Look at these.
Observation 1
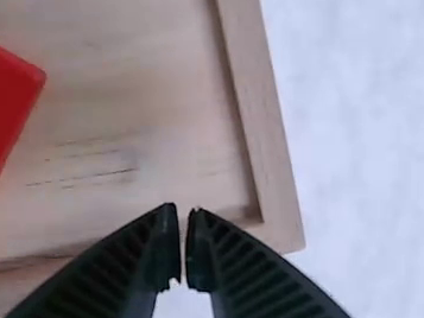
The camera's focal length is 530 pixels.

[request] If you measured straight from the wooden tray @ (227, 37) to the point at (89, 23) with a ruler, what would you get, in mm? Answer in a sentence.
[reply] Between the wooden tray @ (227, 37) and the point at (89, 23), the distance is 36 millimeters.
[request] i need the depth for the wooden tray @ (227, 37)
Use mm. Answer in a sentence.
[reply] Looking through the camera, the wooden tray @ (227, 37) is about 140 millimeters away.
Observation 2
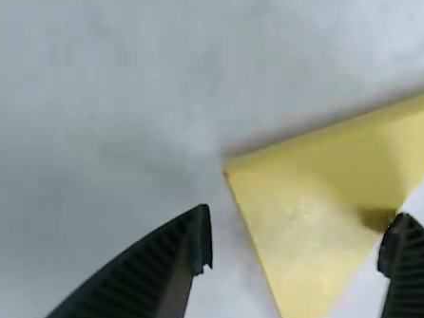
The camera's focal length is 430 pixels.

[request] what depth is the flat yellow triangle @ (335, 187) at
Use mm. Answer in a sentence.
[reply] The camera is separated from the flat yellow triangle @ (335, 187) by 129 millimeters.
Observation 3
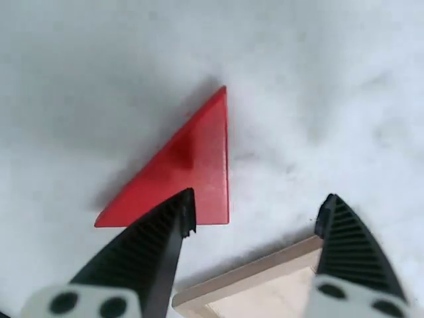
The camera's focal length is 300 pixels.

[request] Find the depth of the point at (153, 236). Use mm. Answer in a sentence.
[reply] The point at (153, 236) lies at roughly 100 millimeters from the camera.
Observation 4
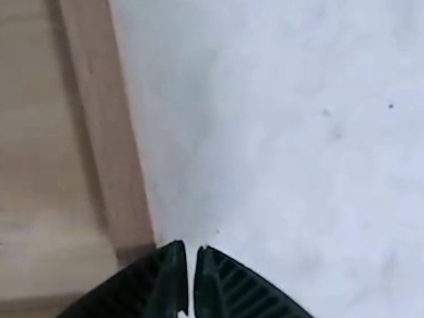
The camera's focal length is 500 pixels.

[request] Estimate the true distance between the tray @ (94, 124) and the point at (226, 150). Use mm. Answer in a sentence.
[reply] A straight line from the tray @ (94, 124) to the point at (226, 150) would be 33 millimeters long.
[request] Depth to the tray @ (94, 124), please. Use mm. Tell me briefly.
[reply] The tray @ (94, 124) is at a depth of 123 millimeters.
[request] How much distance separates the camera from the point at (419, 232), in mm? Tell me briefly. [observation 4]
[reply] The point at (419, 232) sits 135 millimeters from the camera.
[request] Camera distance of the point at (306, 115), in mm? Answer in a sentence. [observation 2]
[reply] Looking through the camera, the point at (306, 115) is about 129 millimeters away.
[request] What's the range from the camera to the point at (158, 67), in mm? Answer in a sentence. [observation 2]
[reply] The camera is separated from the point at (158, 67) by 126 millimeters.
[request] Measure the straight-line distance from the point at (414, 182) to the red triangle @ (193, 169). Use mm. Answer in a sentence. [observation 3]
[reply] The segment joining the point at (414, 182) and the red triangle @ (193, 169) has a length of 109 millimeters.
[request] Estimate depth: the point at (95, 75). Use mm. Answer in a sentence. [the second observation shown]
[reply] The camera sees the point at (95, 75) at a depth of 127 millimeters.
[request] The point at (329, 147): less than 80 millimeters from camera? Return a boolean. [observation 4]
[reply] false
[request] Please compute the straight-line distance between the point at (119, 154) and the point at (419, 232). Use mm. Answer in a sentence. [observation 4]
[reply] The 3D distance between the point at (119, 154) and the point at (419, 232) comes to 83 millimeters.
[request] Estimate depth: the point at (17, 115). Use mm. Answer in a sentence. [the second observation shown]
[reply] Measured from the camera, the point at (17, 115) is 132 millimeters away.
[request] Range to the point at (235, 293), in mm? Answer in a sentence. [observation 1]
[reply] Seen from the camera, the point at (235, 293) lies at a depth of 98 millimeters.
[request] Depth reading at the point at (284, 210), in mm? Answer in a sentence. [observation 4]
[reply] The camera is separated from the point at (284, 210) by 134 millimeters.
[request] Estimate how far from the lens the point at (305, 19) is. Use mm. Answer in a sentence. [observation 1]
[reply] The range from the camera to the point at (305, 19) is 141 millimeters.
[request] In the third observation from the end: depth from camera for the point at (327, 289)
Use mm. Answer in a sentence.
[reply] From where the picture was taken, the point at (327, 289) is about 144 millimeters away.
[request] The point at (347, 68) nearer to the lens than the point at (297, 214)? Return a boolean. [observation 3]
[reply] true
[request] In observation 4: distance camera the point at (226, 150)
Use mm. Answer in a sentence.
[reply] The distance from the camera to the point at (226, 150) is 129 millimeters.
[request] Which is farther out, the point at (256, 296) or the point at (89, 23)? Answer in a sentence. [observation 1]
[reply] Of the point at (256, 296) and the point at (89, 23), the more distant from the viewpoint is the point at (89, 23).
